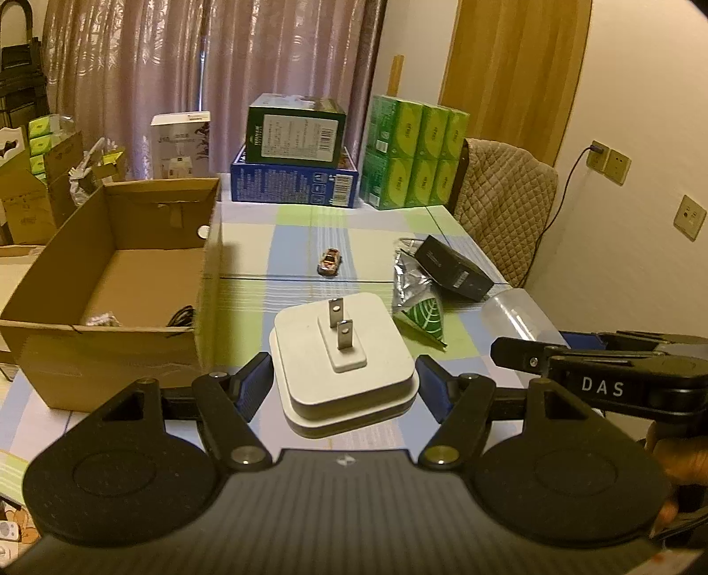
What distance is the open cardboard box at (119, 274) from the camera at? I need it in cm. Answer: Relative to the camera, the open cardboard box at (119, 274) sits at a depth of 44.2 centimetres.
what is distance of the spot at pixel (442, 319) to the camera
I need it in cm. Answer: The z-distance from the camera to the spot at pixel (442, 319) is 45.8 centimetres.
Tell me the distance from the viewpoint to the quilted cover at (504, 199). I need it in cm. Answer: The photo places the quilted cover at (504, 199) at a depth of 94.0 centimetres.
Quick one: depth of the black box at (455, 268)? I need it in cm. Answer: In camera coordinates, the black box at (455, 268) has a depth of 45.0 centimetres.
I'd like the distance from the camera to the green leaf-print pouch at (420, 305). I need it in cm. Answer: The estimated depth of the green leaf-print pouch at (420, 305) from the camera is 44.3 centimetres.
